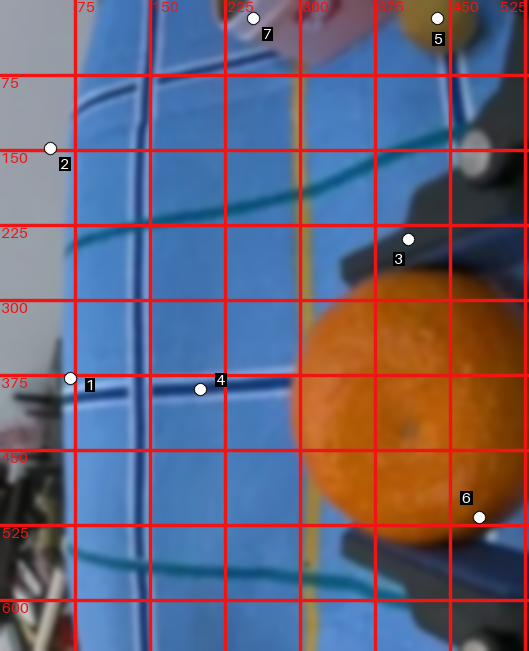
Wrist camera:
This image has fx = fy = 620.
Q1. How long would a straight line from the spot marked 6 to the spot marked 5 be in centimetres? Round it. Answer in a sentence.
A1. The 3D distance between the spot marked 6 and the spot marked 5 comes to 16cm.

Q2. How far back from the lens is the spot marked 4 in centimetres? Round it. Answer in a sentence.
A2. The scene depth at the spot marked 4 is 26cm.

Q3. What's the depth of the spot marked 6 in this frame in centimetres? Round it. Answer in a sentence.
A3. In this image, the depth of the spot marked 6 is roughly 9cm.

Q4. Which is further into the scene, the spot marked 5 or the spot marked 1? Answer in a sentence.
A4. Of the spot marked 5 and the spot marked 1, the more distant from the viewpoint is the spot marked 1.

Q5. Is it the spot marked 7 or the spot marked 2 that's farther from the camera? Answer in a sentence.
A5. Between the spot marked 7 and the spot marked 2, the more distant from the lens is the spot marked 2.

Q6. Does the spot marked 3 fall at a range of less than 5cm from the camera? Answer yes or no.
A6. No.

